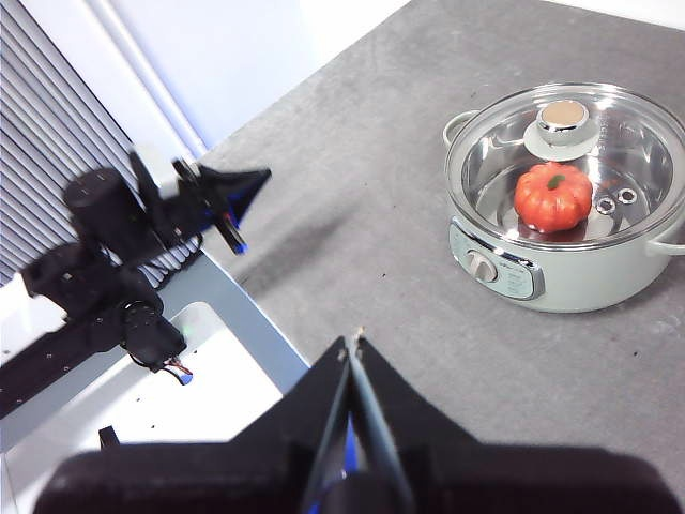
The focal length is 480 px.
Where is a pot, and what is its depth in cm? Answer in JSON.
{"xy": [557, 269], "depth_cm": 46.2}
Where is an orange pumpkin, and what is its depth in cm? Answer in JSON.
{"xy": [553, 195], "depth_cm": 51.1}
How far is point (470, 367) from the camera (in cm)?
54.0
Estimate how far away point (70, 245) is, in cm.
46.1
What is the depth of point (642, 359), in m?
0.496
